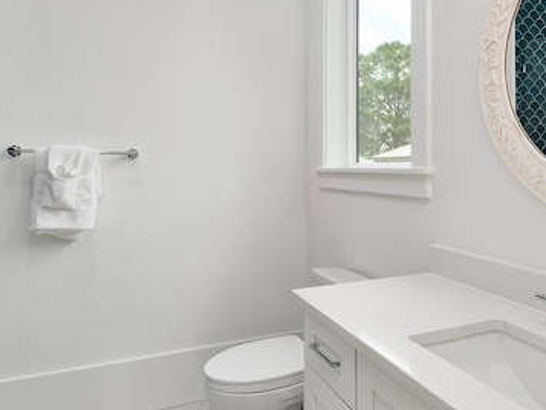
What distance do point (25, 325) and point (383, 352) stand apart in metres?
1.71

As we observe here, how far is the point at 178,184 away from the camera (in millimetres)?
2131

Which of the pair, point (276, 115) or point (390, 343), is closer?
point (390, 343)

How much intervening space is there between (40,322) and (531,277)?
193cm

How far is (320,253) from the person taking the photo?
88.1 inches

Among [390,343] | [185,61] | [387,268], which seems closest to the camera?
[390,343]

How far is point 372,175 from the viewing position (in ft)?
5.62

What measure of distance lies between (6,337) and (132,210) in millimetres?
712

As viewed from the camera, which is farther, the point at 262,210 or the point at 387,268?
the point at 262,210

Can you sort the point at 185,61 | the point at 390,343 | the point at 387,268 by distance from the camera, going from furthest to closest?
the point at 185,61 → the point at 387,268 → the point at 390,343

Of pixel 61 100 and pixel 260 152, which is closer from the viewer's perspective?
pixel 61 100

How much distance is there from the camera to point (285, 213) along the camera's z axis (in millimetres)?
2348

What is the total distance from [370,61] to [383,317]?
142 cm

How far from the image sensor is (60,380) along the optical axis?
2.00m

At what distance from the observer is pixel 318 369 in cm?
117

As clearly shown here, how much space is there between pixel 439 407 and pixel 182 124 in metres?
1.75

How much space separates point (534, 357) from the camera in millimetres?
906

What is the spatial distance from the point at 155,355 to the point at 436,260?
144cm

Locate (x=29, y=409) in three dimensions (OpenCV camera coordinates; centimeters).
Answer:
(-102, 86, 197)

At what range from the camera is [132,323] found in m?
2.11

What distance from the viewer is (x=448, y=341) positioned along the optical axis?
95cm

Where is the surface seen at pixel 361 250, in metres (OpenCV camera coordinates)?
(0.40, 0.19, 1.85)

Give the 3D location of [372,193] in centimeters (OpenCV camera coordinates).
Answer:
(42, -5, 174)
